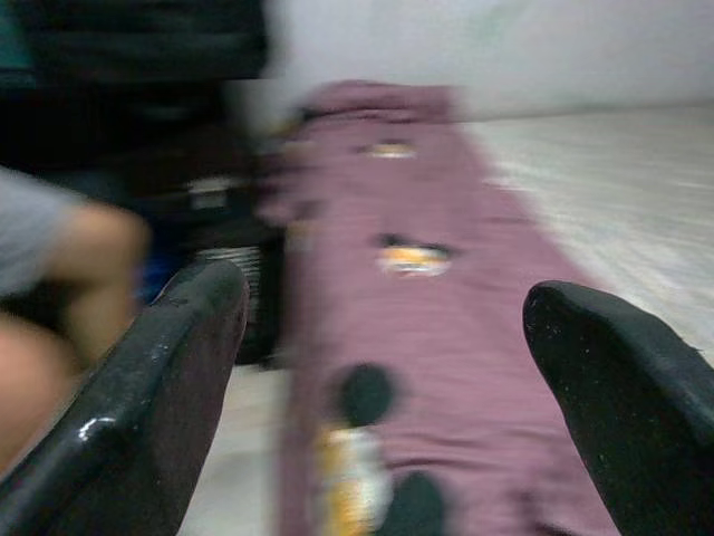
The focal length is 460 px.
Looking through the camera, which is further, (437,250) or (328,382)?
(437,250)

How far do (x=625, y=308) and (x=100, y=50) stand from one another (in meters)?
1.012

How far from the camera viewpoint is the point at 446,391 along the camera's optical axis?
1.625ft

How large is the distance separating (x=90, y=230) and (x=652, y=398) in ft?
2.937

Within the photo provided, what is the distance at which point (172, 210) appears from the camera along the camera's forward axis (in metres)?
0.971

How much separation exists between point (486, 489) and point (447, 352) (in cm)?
18.3

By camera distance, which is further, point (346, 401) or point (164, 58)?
point (164, 58)

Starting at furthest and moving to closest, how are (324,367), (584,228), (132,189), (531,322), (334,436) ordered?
(132,189)
(584,228)
(324,367)
(334,436)
(531,322)

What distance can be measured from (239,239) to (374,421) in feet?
1.970

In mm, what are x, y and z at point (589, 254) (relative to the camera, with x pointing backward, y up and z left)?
(-745, 25, -377)

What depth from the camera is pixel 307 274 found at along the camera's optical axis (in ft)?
2.459

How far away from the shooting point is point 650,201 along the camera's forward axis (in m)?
0.892

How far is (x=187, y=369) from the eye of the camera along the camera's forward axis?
0.068 meters

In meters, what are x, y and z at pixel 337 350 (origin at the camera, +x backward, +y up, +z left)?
(-0.572, -0.101, 0.029)

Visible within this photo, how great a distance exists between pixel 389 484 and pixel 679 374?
15.53 inches

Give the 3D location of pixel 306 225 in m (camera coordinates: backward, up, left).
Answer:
(-0.840, 0.082, 0.101)

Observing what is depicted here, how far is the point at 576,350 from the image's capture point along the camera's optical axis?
83 mm

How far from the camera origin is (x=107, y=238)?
80.9cm

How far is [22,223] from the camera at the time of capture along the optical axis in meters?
0.712

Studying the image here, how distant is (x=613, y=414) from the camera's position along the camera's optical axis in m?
0.073

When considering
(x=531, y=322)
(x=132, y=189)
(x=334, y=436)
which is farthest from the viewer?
(x=132, y=189)

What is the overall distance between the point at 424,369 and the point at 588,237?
0.455m

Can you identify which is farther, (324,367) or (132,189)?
(132,189)
